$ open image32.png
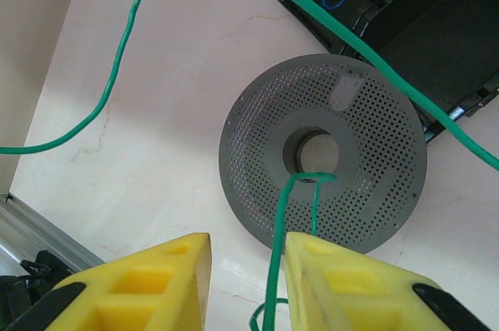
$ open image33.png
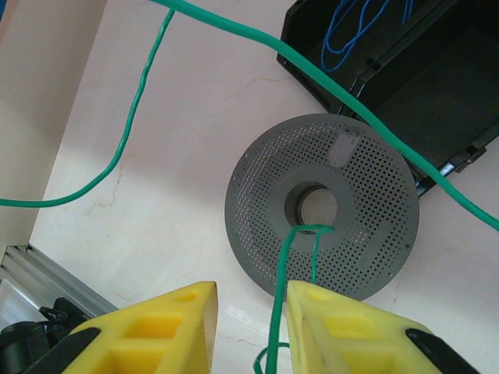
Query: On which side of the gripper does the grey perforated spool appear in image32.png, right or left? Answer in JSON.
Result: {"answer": "right"}
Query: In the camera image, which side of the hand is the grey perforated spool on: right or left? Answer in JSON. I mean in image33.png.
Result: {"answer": "right"}
